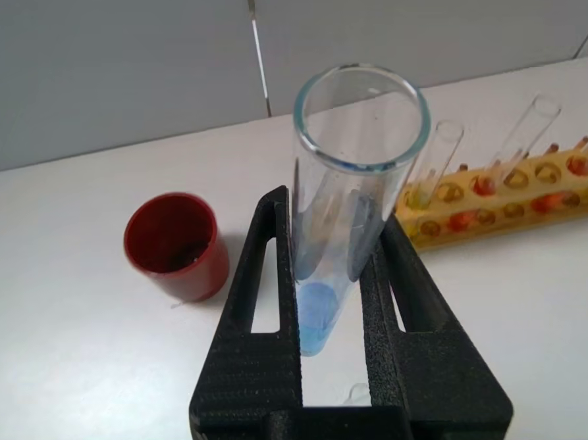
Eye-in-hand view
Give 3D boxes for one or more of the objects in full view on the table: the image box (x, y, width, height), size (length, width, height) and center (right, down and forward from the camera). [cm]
1. red cup: [124, 193, 104, 109], [8.5, 8.2, 9.1], [-10.7, 3.4, 40.8] cm

